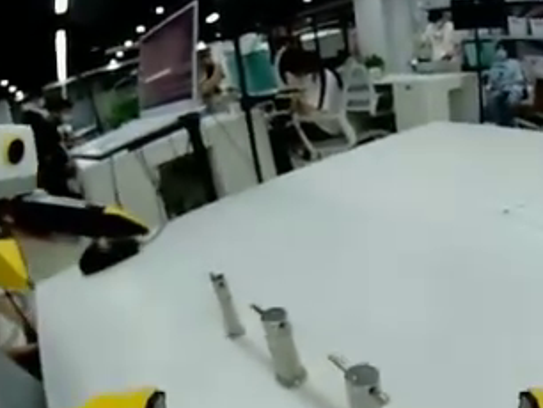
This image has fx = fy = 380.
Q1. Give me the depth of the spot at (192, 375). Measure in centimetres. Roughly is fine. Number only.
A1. 30

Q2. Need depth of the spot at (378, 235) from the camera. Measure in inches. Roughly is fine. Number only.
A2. 19

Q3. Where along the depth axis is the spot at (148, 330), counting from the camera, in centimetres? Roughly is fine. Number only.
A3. 37

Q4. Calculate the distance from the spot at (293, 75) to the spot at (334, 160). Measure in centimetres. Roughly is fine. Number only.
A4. 158

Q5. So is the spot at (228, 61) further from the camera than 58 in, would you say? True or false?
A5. True.

